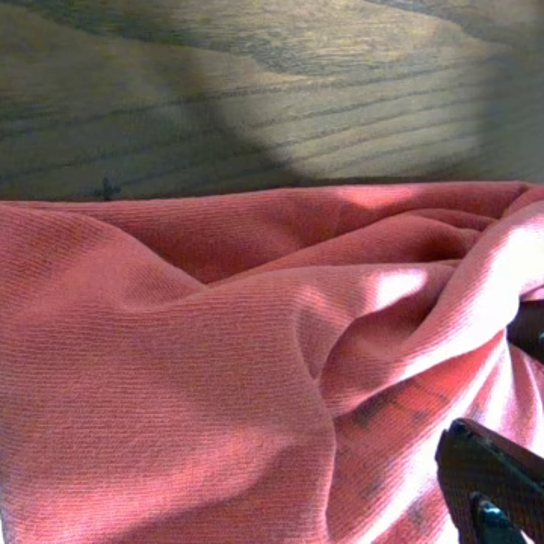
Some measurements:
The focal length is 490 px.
To line the gripper up with the fabric at 241,342, it should move 0.5 cm to the right and 1.6 cm up.
The forward offset of the fabric at 241,342 from the gripper's fingertips along the tool axis is 1.2 cm.
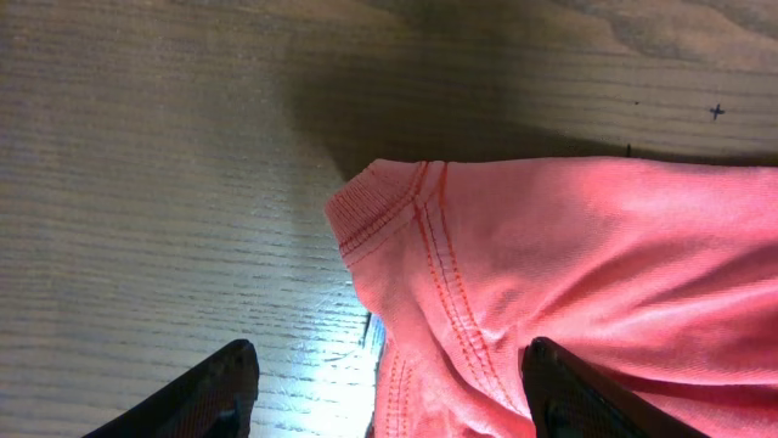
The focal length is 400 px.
The forward offset of the cloth at 605,254 from the gripper's fingertips along the tool axis is 5.3 cm.
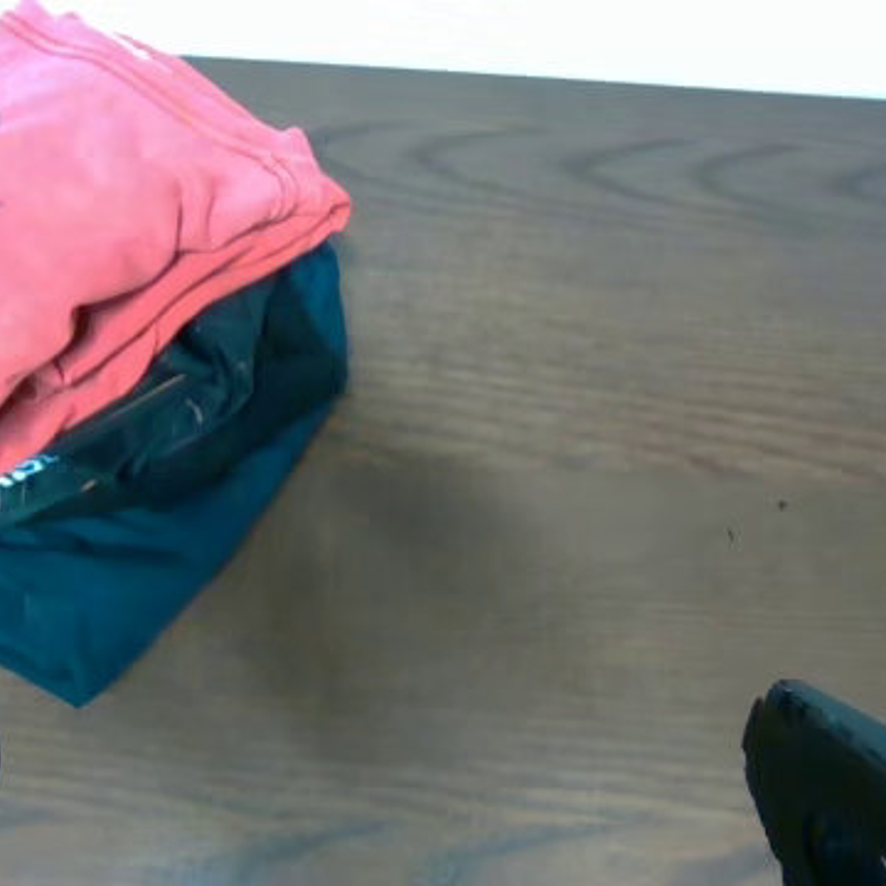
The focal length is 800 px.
The forward offset of the navy garment at 60,599 from the gripper's fingertips along the tool axis is 19.9 cm.
